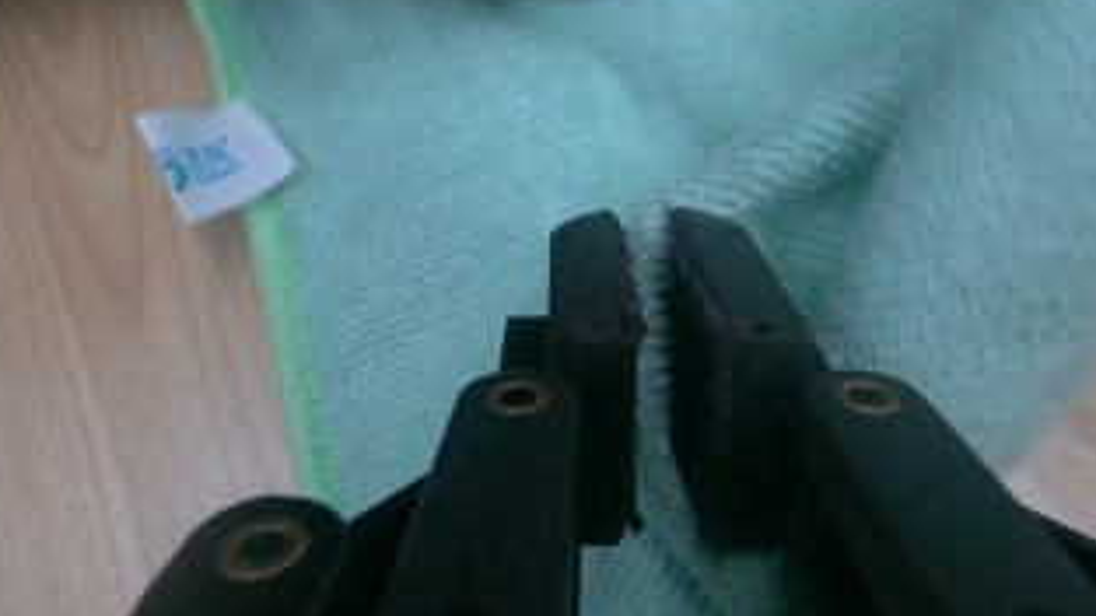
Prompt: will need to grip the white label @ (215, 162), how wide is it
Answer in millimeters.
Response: 24 mm

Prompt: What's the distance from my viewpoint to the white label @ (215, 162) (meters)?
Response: 0.15 m

